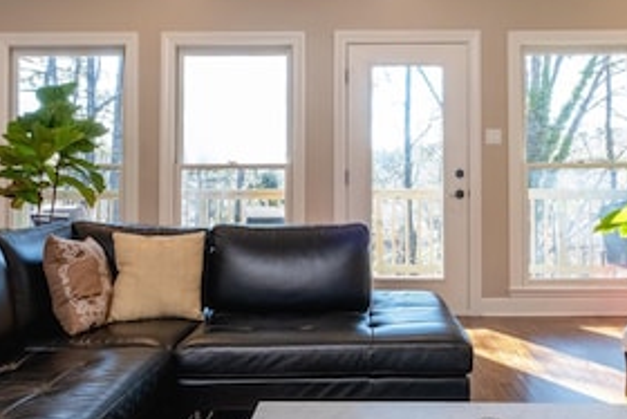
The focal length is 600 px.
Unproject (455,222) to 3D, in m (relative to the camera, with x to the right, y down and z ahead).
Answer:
(1.10, 0.10, 4.48)

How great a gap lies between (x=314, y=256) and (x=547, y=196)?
229 centimetres

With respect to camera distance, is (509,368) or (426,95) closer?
(509,368)

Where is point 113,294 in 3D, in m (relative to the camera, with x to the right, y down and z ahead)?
(-0.87, 0.38, 2.87)

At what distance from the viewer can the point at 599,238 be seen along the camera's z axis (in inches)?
173

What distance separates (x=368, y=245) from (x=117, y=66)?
2.80 metres

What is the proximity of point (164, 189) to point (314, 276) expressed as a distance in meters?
2.14

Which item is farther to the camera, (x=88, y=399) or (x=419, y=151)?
(x=419, y=151)

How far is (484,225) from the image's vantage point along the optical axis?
4.42 m

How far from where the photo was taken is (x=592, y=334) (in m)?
3.79

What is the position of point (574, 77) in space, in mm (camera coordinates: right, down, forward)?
(2015, -1014, 4374)

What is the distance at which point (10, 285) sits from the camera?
102 inches

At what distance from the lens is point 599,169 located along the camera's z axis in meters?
4.36

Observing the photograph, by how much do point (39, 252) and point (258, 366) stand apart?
1.15 meters

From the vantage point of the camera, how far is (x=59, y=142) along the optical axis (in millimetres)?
4048

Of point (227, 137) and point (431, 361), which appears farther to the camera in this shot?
point (227, 137)

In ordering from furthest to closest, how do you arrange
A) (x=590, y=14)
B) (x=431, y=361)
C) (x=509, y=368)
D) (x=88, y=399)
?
(x=590, y=14), (x=509, y=368), (x=431, y=361), (x=88, y=399)

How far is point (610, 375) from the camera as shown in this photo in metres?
3.01

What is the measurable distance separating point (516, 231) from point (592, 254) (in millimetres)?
641

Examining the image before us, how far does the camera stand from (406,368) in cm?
238

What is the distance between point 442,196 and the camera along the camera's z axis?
14.8ft

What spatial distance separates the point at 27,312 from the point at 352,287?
1.39 meters

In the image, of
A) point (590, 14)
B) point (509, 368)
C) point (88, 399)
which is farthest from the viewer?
point (590, 14)
